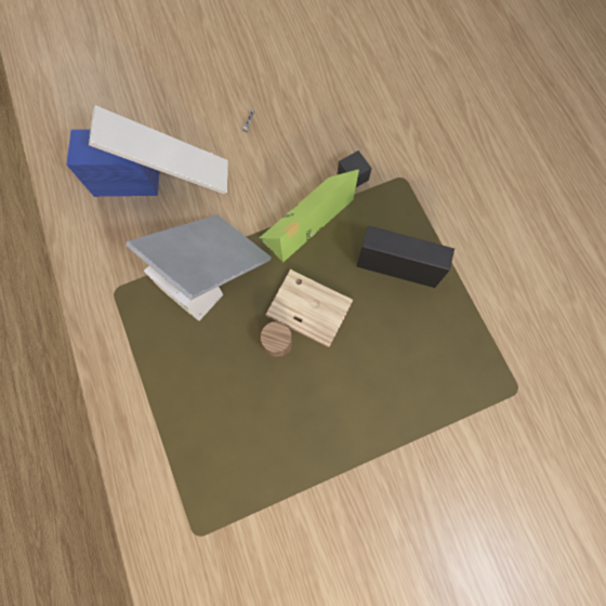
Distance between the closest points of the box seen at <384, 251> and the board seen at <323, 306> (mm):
43 mm
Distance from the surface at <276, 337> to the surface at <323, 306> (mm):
73 mm
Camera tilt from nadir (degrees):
16 deg
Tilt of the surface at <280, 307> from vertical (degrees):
90 deg
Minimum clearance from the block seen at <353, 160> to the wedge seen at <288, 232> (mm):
6 mm
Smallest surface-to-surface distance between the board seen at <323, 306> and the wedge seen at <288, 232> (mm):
16 mm
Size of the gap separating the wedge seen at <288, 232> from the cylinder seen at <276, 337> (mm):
85 mm
